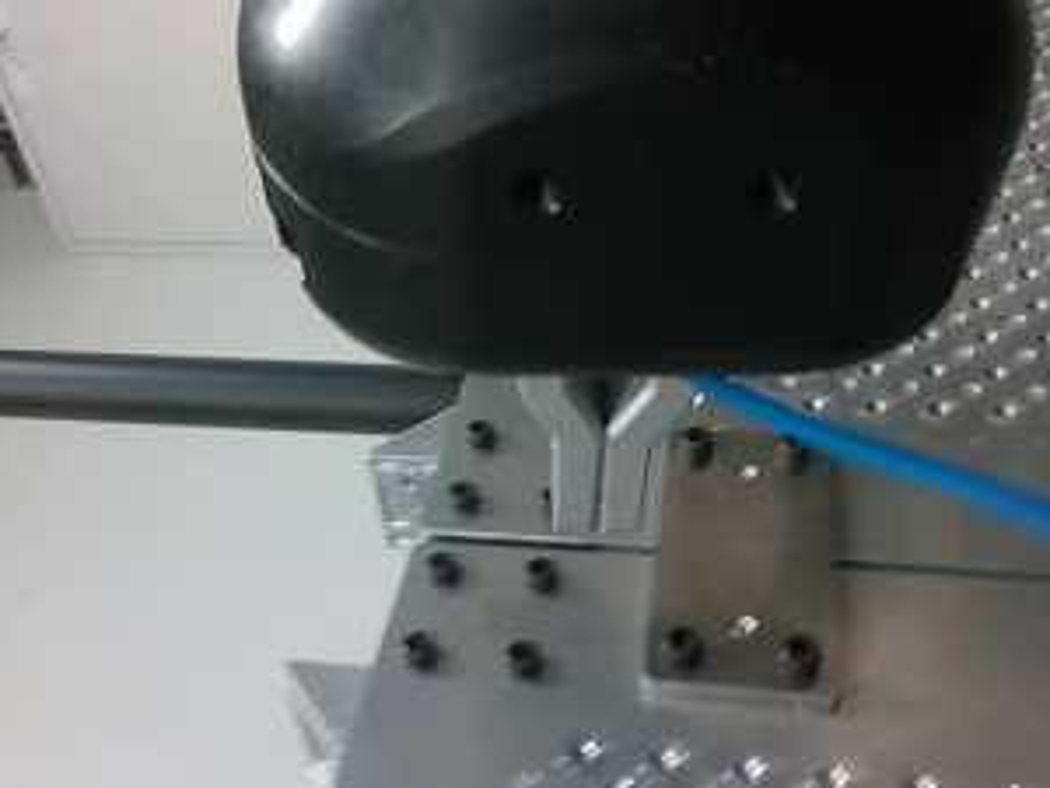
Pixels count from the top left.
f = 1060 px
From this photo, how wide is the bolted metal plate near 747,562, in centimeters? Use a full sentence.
The true width of the bolted metal plate near 747,562 is 4.9 centimeters.

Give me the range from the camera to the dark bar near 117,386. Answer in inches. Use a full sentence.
From where the picture was taken, the dark bar near 117,386 is about 17.8 inches away.

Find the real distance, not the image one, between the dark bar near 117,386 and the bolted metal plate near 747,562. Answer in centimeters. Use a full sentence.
Taking depth into account, the dark bar near 117,386 and the bolted metal plate near 747,562 are 28.3 centimeters apart.

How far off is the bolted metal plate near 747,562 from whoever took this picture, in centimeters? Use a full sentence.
Relative to the camera, the bolted metal plate near 747,562 sits at a depth of 30.5 centimeters.

